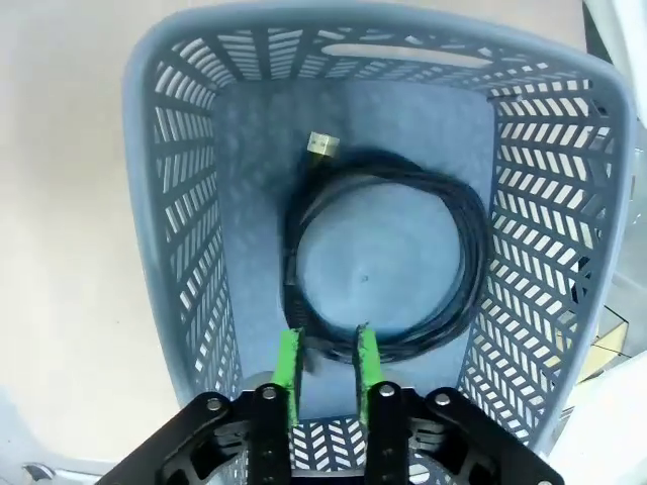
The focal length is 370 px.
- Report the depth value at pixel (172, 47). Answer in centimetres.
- 10.0 centimetres or so.
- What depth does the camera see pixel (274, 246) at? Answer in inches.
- Pixel (274, 246) sits about 9.9 inches away.
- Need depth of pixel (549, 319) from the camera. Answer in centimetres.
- It's about 19.9 centimetres away.
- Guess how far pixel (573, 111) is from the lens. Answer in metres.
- Somewhere near 0.163 metres.
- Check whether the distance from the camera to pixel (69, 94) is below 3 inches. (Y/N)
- N.
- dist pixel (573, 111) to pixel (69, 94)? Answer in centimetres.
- About 32.0 centimetres apart.
